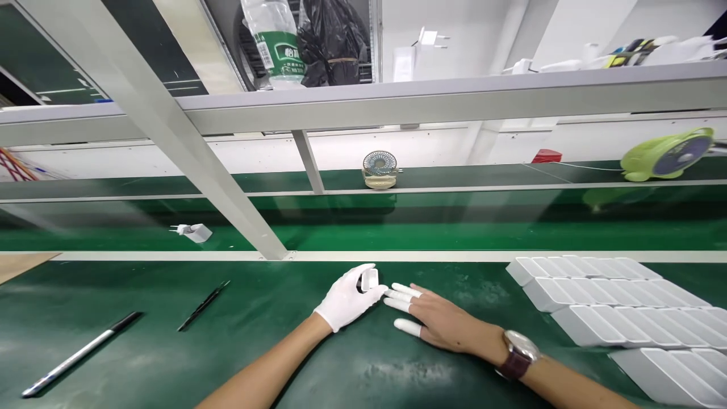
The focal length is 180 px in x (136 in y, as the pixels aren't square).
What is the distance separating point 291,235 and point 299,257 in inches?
3.83

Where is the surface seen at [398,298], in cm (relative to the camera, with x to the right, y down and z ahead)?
(6.4, 24.2, 35.1)

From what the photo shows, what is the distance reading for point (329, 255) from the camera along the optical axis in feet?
1.652

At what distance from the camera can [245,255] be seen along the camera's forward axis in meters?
0.511

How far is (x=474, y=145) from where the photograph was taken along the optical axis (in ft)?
7.087

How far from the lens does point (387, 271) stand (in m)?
0.430

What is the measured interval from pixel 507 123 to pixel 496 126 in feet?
0.272

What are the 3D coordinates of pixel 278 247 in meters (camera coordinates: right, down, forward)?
(-0.235, 0.149, 0.477)

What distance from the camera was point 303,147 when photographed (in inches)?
26.18

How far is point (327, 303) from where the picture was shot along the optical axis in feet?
1.031

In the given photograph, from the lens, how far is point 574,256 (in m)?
0.394

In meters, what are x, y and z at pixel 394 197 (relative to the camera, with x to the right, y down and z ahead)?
(0.151, -0.063, 0.970)

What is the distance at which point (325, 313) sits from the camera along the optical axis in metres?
0.301

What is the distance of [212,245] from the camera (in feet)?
2.089
